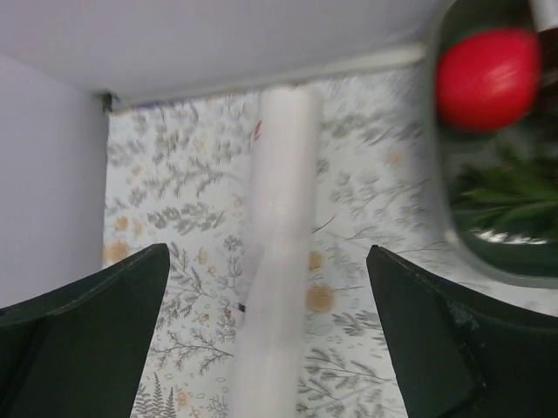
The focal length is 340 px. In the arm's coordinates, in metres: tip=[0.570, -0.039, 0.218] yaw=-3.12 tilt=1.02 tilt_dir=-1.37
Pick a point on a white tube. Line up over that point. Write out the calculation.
White tube: pixel (282, 202)
Going straight down, the gripper lands at: (328, 253)
Offset right in the image ≈ -0.038 m
Offset up in the image ≈ 0.048 m
Image right, in the arm's axes = (cos(yaw), sin(yaw)) = (cos(-3.12), sin(-3.12)) = (-1.000, -0.022)
Image up, in the arm's axes = (-sin(yaw), cos(yaw)) = (0.022, -1.000)
Move = offset right × image right + offset up × image up = -0.038 × (-1.000, -0.022) + 0.048 × (0.022, -1.000) = (0.039, -0.047) m
Goal = tip + move = (0.570, -0.039) + (0.039, -0.047) = (0.609, -0.086) m
Distance to move = √(0.039² + (-0.047)²) = 0.061 m
Already lined up (within 0.02 m)? 0.061 ≥ 0.02, so no
